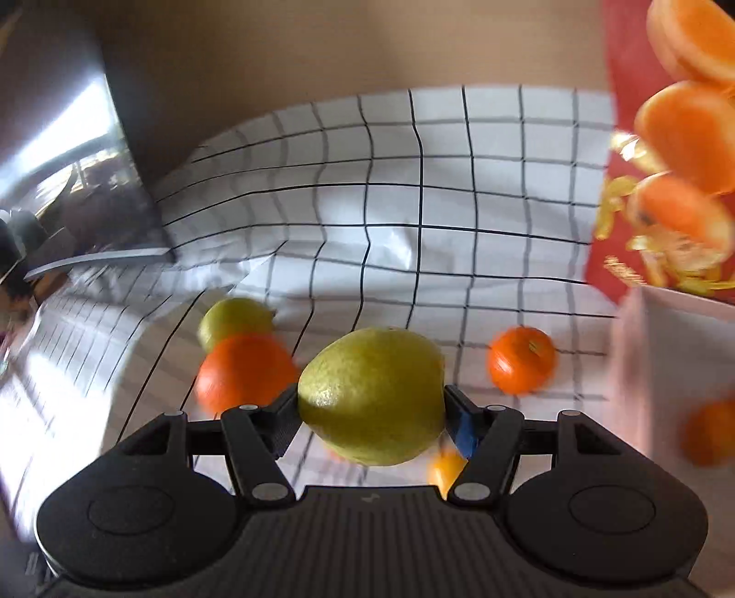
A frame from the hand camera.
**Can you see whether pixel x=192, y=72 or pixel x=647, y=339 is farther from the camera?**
pixel x=192, y=72

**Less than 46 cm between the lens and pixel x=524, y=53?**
yes

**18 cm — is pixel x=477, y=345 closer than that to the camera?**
no

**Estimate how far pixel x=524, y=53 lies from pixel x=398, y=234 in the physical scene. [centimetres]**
18.8

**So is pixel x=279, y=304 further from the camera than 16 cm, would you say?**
yes

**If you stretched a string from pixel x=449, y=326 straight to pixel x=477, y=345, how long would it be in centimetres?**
3.0

